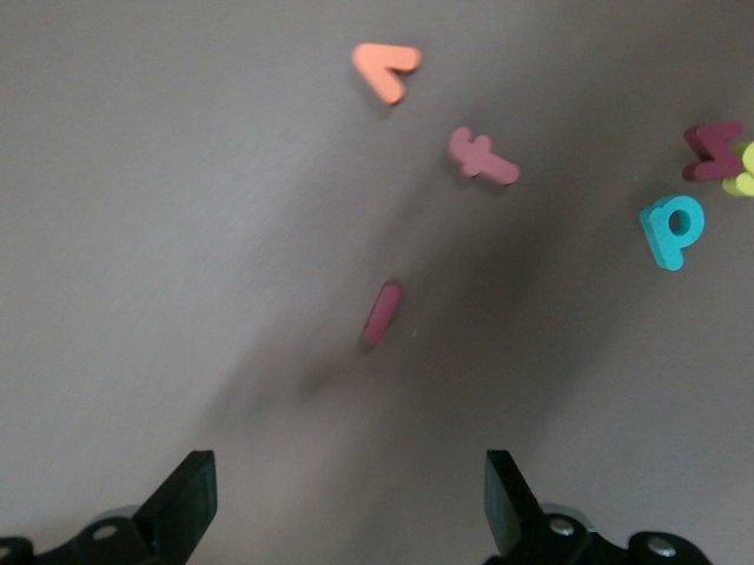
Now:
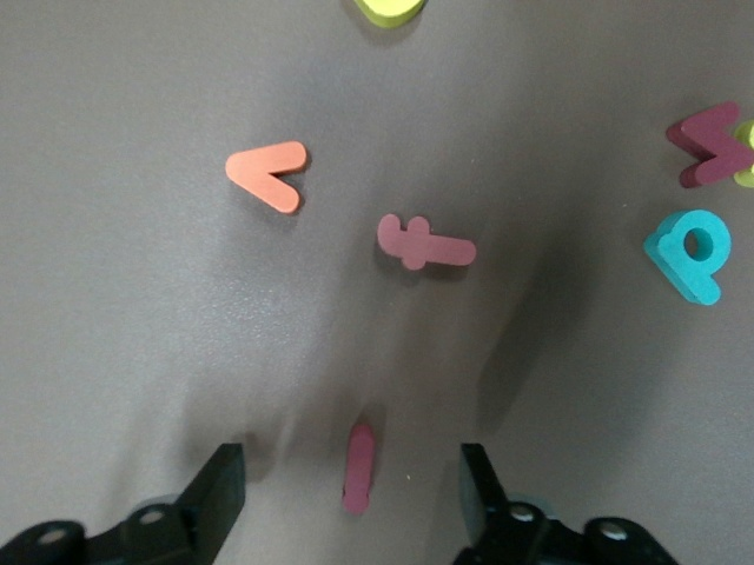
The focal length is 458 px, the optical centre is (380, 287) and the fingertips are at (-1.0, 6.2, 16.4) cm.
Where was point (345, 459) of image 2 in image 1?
[374, 301]
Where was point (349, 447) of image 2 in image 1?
[380, 293]
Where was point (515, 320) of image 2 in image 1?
[529, 239]
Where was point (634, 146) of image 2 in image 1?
[657, 135]
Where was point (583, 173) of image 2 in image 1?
[613, 143]
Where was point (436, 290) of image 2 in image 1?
[479, 197]
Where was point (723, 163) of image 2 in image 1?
[718, 167]
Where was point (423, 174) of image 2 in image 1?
[496, 105]
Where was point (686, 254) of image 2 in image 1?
[668, 227]
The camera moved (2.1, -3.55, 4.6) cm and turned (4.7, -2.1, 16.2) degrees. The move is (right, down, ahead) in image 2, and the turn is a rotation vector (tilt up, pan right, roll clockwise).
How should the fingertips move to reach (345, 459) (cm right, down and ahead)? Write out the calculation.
Same point in image 1: (374, 301)
Lens distortion: small
Without the rotation = (374, 301) rotated by (-4.7, 2.1, -16.2) degrees = (400, 337)
Disparity in y = 337 - 459 = -122 px
Pixels from centre = 337 - 287 = 50 px
Depth = (focal length · move down - pixels from centre · move ahead) / disparity = (458 · (-3.55) - 50 · 4.6) / (-122) = (-1625.9 - 230) / (-122) = -1855.9 / (-122) = 15.2 cm
Right of the camera = (x - centre x) · depth / focal length = (345 - 380) · 15.2 / 458 = -1.2 cm
Down from the camera = (y - centre y) · depth / focal length = (459 - 287) · 15.2 / 458 = 5.7 cm
From the fingertips = (right, down, depth) - fingertips = (-1.2, 5.7, 15.2) - (-1.0, 6.2, 16.4) = (-0.2, -0.5, -1.2) cm
Between the fingers? yes
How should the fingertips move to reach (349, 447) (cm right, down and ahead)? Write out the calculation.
Same point in image 1: (380, 293)
Lens distortion: small
Without the rotation = (380, 293) rotated by (-4.7, 2.1, -16.2) degrees = (404, 328)
Disparity in y = 328 - 447 = -119 px
Pixels from centre = 328 - 287 = 41 px
Depth = (focal length · move down - pixels from centre · move ahead) / disparity = (458 · (-3.55) - 41 · 4.6) / (-119) = (-1625.9 - 188.6) / (-119) = -1814.5 / (-119) = 15.2 cm
Right of the camera = (x - centre x) · depth / focal length = (349 - 380) · 15.2 / 458 = -1.0 cm
Down from the camera = (y - centre y) · depth / focal length = (447 - 287) · 15.2 / 458 = 5.3 cm
From the fingertips = (right, down, depth) - fingertips = (-1.0, 5.3, 15.2) - (-1.0, 6.2, 16.4) = (0.0, -0.9, -1.2) cm
Between the fingers? yes
